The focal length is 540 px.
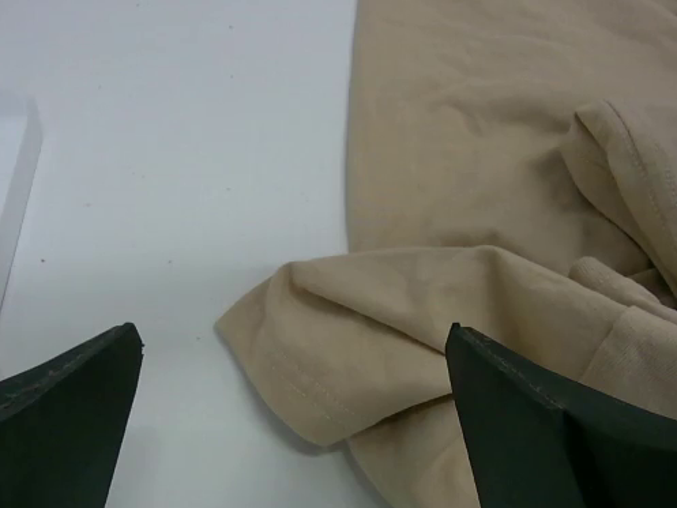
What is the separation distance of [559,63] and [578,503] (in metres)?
0.30

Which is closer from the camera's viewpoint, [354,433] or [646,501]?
[646,501]

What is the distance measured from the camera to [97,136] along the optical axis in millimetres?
314

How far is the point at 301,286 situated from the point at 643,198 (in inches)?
5.53

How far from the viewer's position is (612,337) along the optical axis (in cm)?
17.4

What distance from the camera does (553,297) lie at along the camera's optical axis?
18.2 cm

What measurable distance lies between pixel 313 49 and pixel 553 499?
0.32 metres

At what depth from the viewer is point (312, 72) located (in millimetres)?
337

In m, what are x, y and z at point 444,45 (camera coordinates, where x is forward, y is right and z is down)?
(0.336, 0.065, -0.129)

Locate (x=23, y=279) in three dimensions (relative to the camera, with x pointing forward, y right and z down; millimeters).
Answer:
(259, -158, 13)

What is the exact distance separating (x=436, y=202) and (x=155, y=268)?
0.14 meters

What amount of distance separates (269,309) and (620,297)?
134mm

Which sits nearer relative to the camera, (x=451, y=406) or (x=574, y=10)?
(x=451, y=406)

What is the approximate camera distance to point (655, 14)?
341 millimetres

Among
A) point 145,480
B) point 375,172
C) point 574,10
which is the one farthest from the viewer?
point 574,10

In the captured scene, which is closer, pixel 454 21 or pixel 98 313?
pixel 98 313

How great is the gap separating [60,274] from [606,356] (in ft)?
0.80

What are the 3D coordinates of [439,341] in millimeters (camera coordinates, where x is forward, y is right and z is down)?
(187, 35, 31)

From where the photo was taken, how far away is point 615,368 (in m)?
0.17

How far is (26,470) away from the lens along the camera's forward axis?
8.9 centimetres

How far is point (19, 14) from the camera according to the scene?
390mm

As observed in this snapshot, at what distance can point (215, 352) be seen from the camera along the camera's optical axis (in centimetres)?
23.6

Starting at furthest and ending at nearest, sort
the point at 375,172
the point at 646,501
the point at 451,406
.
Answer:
the point at 375,172
the point at 451,406
the point at 646,501
